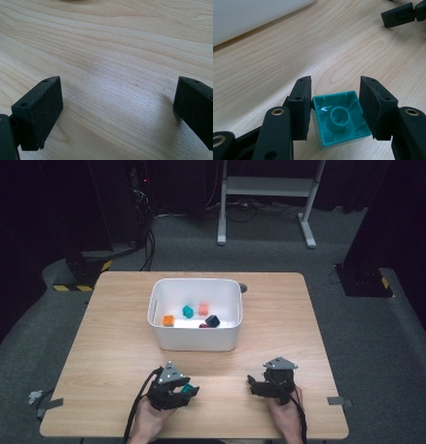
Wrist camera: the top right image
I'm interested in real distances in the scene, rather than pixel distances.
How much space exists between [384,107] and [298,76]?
0.329 ft

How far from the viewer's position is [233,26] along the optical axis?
0.145 m

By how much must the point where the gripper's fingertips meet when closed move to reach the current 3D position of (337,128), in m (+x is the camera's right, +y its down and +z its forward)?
(0.000, 0.023, -0.024)

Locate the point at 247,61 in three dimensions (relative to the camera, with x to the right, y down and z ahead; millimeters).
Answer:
(-76, -20, 154)

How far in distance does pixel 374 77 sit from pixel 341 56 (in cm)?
4.6

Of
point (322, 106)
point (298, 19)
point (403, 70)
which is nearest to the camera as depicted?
point (322, 106)

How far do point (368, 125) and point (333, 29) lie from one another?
0.482ft

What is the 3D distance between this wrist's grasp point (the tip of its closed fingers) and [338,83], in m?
0.044

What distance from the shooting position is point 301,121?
0.076 m

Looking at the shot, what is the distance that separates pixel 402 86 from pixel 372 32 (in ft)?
0.289

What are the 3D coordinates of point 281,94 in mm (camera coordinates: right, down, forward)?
(-37, 14, 142)

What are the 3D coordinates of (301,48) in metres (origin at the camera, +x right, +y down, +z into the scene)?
(-0.021, -0.038, 0.174)

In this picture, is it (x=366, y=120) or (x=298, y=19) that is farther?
(x=298, y=19)

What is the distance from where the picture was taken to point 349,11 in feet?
0.731

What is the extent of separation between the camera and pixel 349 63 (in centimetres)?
17.2

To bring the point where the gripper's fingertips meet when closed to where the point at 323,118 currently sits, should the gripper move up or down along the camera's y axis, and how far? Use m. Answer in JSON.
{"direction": "down", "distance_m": 0.018}

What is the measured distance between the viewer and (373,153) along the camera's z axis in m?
0.126

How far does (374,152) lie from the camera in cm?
12.6

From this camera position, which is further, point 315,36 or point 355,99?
point 315,36

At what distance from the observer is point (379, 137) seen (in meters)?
0.077

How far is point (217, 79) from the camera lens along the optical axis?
0.460ft

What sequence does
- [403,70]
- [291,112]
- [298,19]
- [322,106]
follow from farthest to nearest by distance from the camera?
[298,19] → [403,70] → [322,106] → [291,112]

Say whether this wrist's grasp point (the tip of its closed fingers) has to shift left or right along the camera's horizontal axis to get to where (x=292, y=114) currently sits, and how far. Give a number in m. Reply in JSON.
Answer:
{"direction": "left", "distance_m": 0.025}

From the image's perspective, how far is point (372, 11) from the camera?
0.233 m

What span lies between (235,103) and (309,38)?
11.1 cm

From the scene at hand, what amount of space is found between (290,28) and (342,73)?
90 mm

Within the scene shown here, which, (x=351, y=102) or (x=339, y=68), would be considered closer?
(x=351, y=102)
